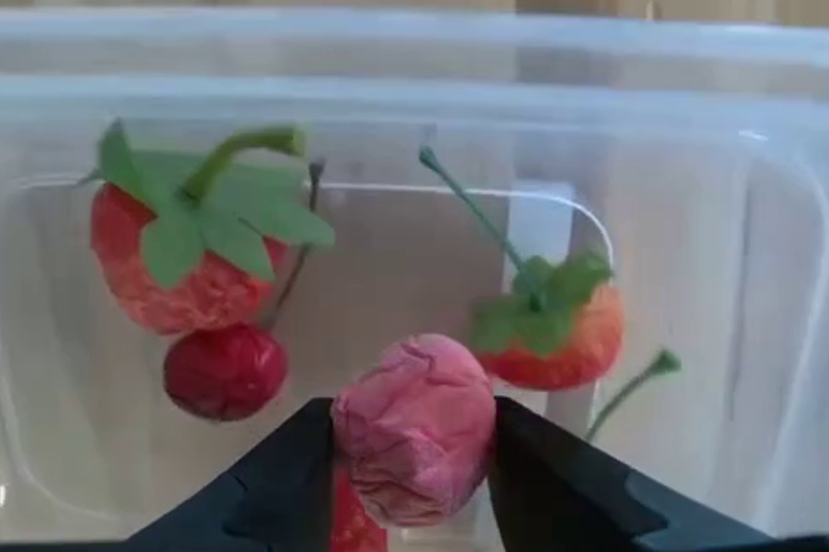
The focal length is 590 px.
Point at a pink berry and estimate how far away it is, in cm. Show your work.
Position in the image: (416, 425)
Opposite edges: (356, 491), (484, 373)
Apparent span = √((484 − 356)² + (491 − 373)²) = 174 px
Physical span ≈ 2.8 cm
Depth = focal length × physical span ÷ apparent span = 590 × 2.8 ÷ 174 = 9.5 cm
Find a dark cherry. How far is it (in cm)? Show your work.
Position in the image: (225, 371)
Opposite edges: (164, 372), (286, 372)
Apparent span = 286 − 164 = 122 px
Physical span ≈ 2.3 cm
Depth = focal length × physical span ÷ apparent span = 590 × 2.3 ÷ 122 = 11.1 cm
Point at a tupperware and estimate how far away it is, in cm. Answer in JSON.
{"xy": [783, 231], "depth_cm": 12.3}
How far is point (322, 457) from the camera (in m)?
0.083
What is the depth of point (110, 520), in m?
0.160
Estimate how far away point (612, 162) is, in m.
0.122
